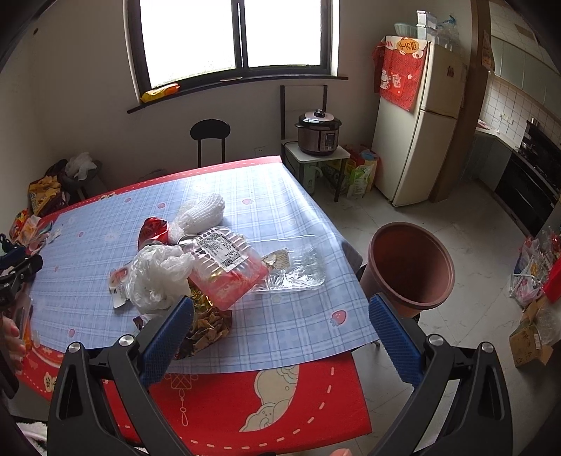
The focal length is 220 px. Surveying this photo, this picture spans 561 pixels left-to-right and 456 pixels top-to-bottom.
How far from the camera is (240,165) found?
2.315 ft

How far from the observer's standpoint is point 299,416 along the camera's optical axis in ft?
0.784

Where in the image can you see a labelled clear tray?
(224, 260)

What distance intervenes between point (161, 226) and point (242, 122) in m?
1.187

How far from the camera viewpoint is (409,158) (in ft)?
4.216

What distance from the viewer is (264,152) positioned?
63.22 inches

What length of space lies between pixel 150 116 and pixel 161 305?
1.361m

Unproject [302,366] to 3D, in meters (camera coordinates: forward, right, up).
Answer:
(0.297, 0.037, -0.212)

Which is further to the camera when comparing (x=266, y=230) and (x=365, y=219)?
(x=365, y=219)

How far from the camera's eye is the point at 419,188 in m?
1.523

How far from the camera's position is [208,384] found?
273 millimetres

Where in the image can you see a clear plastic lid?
(298, 268)

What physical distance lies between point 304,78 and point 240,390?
167.3cm

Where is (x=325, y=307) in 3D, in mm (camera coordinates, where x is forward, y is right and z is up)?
(351, 81, -127)

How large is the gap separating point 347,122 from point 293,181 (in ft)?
4.487

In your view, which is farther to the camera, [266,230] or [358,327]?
[266,230]

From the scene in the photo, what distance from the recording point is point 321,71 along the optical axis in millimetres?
1333

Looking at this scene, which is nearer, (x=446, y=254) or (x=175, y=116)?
(x=446, y=254)

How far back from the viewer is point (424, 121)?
104.0 cm

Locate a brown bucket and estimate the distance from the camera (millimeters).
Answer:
[410, 267], 582 millimeters
